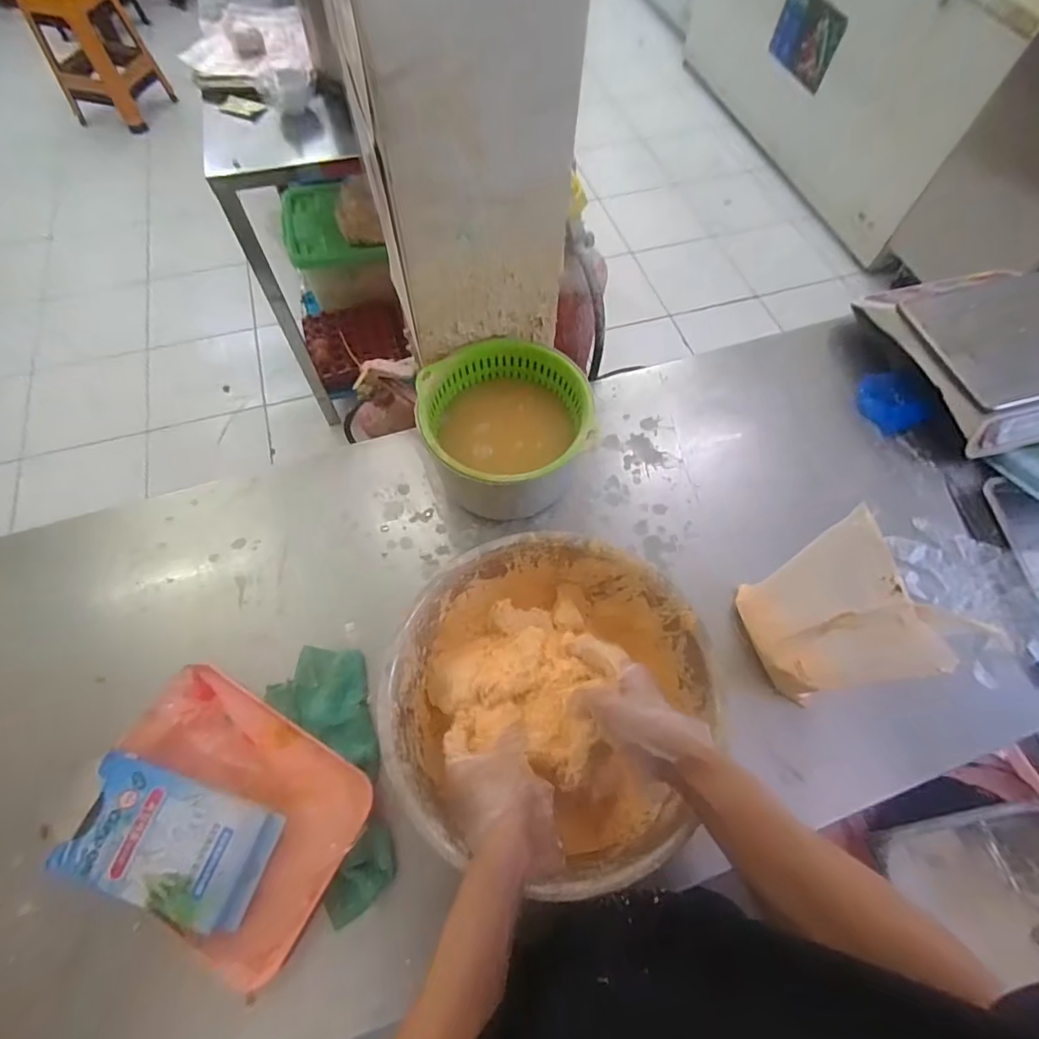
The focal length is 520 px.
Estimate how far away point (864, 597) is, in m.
0.536
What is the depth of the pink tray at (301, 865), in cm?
56.6
